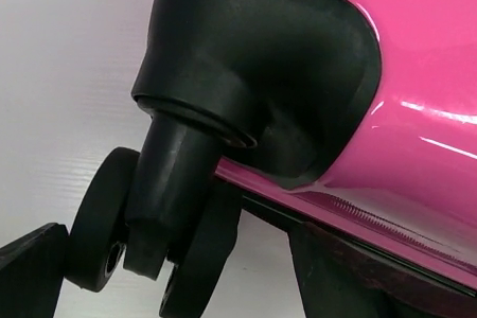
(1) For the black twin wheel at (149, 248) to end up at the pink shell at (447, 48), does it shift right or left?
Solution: right
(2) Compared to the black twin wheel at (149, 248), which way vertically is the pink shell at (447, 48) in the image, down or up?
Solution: up
